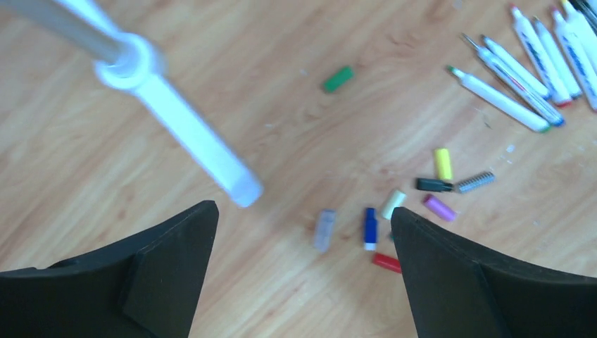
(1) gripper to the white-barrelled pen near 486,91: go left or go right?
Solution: right
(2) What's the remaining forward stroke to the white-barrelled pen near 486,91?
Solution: roughly 16.7 cm
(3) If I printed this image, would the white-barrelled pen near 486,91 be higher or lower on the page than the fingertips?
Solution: higher
